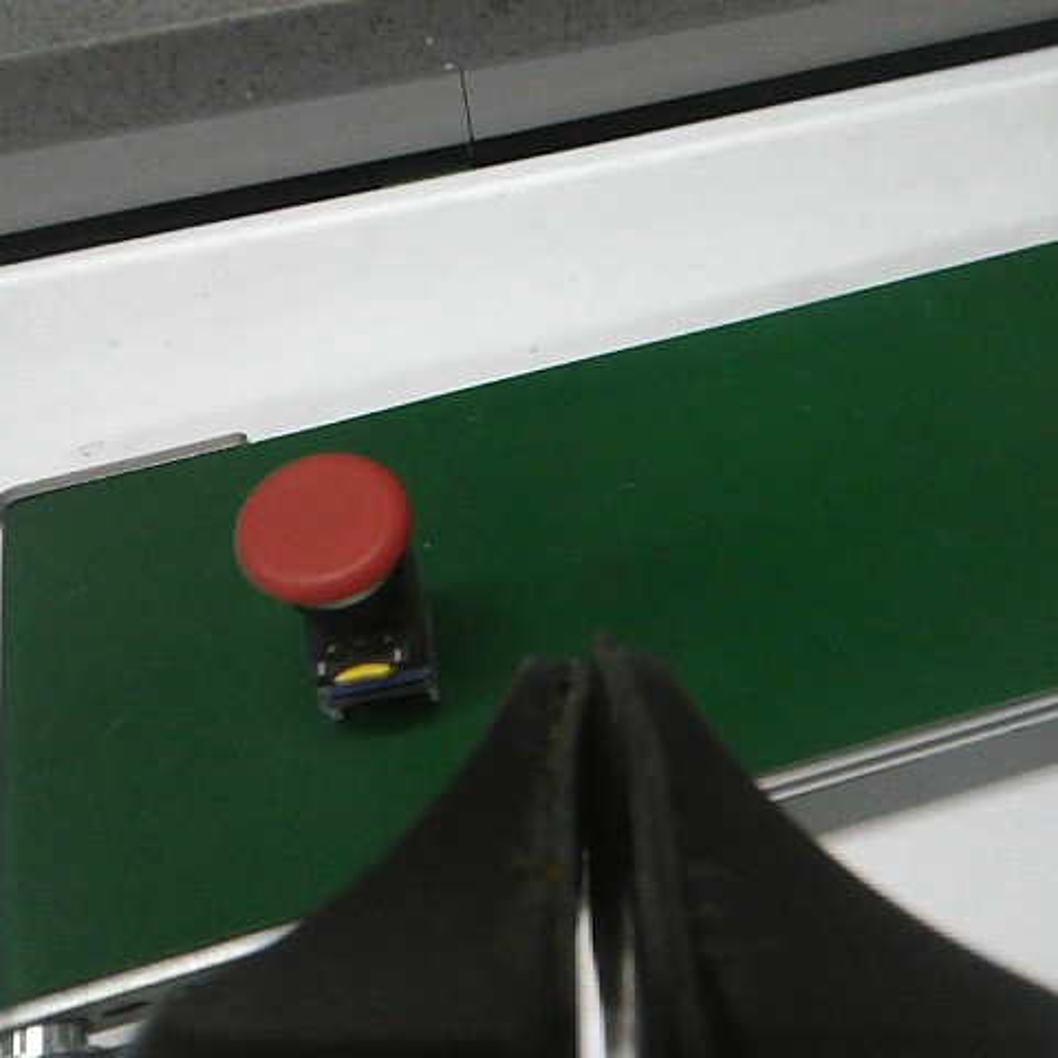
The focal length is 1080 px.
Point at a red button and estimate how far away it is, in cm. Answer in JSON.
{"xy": [325, 523], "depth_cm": 23.4}
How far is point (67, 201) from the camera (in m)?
0.48
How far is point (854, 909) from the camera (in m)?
0.07
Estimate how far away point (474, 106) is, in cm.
49.0
